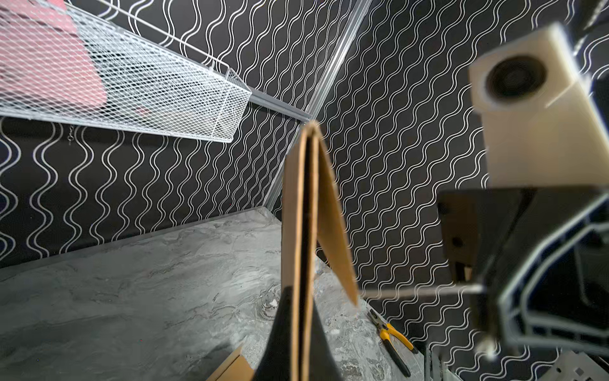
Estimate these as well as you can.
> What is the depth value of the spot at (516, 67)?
around 0.100m
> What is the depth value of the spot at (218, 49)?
around 0.473m
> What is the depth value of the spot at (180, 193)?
around 0.588m
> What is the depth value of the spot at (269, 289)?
around 0.572m
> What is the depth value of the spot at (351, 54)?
around 0.784m
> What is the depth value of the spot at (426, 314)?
around 0.677m
